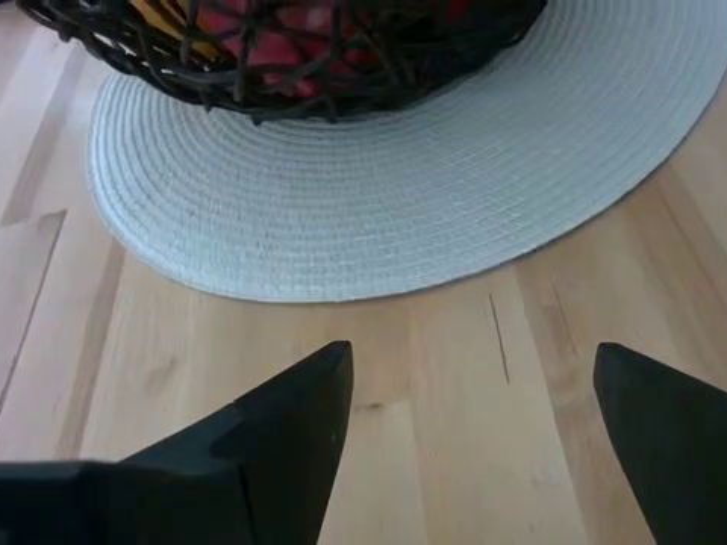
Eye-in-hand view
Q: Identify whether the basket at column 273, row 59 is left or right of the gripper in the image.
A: left
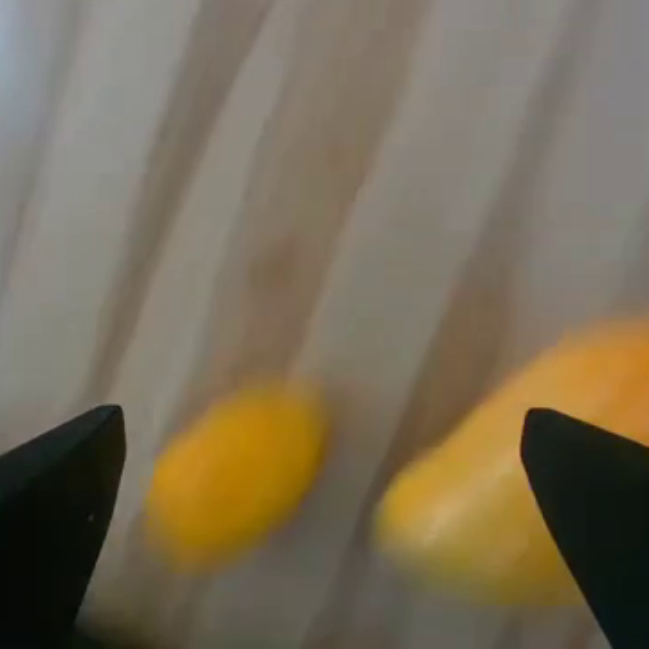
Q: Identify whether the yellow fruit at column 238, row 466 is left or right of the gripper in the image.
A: left
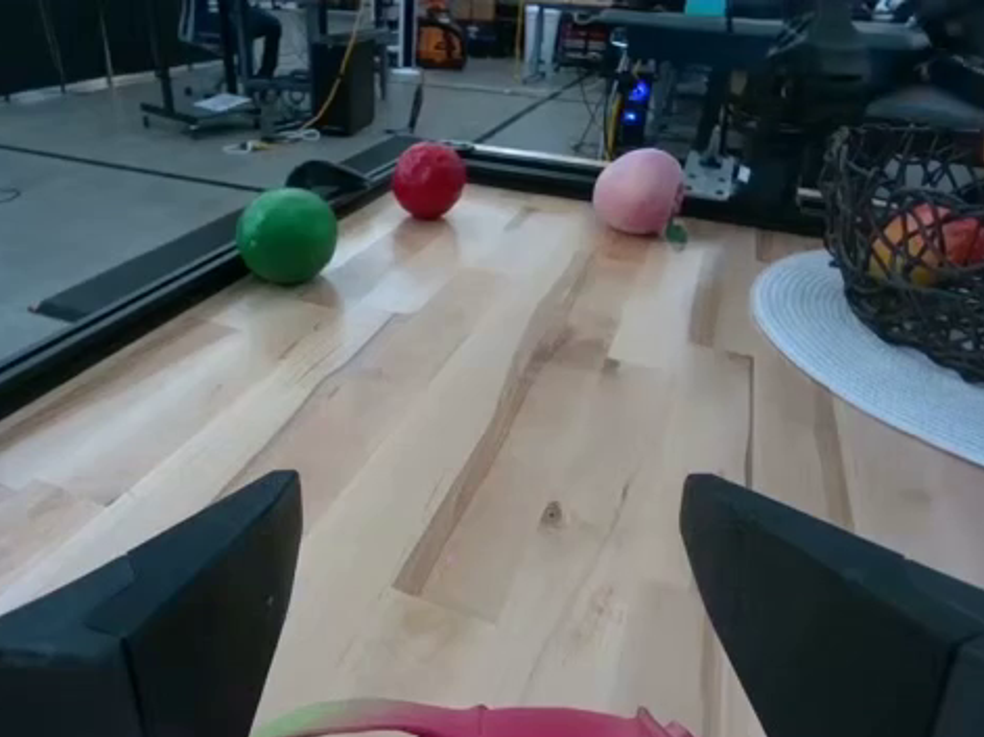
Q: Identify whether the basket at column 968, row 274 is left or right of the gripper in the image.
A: right
